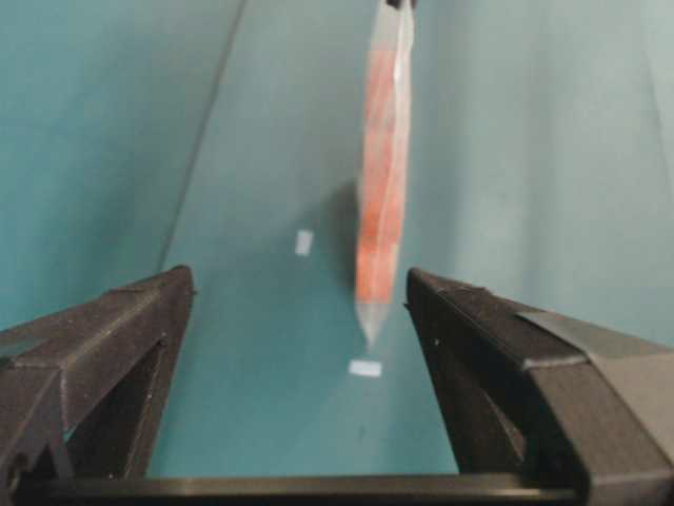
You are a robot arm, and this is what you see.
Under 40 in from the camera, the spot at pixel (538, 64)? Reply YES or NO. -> YES
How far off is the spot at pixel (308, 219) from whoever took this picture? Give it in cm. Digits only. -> 44.0
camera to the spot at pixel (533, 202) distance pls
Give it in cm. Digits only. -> 45.7
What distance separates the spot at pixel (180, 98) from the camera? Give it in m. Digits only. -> 0.507
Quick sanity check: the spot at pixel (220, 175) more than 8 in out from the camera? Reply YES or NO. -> YES
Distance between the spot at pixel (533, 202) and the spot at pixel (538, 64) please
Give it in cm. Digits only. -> 14.3
